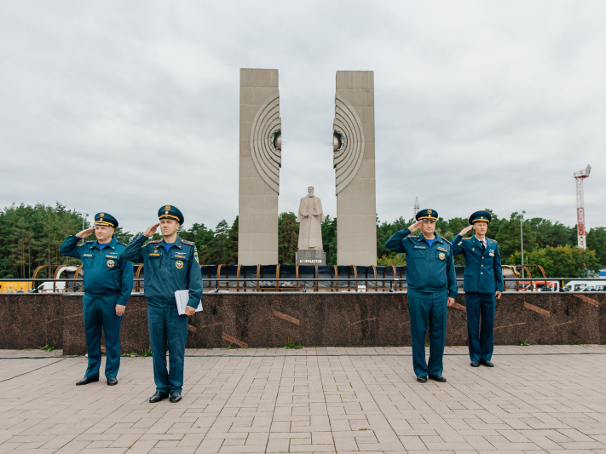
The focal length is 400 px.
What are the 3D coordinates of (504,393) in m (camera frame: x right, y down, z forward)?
(2.11, 1.74, 4.16)

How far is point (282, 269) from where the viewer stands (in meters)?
11.6

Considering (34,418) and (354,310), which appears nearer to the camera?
(34,418)

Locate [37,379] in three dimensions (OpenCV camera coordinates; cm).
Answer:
(-323, 186, 500)

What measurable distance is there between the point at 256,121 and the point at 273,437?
18.4 meters

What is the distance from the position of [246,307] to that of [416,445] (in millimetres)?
4074

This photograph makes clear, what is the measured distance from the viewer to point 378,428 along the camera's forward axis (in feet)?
10.7

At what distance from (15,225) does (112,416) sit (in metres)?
70.4

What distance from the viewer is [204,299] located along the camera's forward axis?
6537mm

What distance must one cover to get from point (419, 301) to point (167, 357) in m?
3.70

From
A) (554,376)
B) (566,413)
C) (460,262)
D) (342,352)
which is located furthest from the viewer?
(460,262)

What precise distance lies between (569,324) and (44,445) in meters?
7.41

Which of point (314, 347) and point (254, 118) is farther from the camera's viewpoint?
point (254, 118)

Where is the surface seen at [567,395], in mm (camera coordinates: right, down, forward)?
(2703, 1725, 4045)

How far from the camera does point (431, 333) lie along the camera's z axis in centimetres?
489

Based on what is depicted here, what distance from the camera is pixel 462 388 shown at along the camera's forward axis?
171 inches

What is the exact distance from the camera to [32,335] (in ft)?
22.4

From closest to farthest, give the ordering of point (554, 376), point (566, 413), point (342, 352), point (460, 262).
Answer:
1. point (566, 413)
2. point (554, 376)
3. point (342, 352)
4. point (460, 262)

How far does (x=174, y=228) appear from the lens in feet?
14.4

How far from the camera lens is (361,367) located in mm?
5331

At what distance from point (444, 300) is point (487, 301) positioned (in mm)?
1039

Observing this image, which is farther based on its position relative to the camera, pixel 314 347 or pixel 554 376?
pixel 314 347

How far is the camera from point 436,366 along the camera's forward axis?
4.75 meters
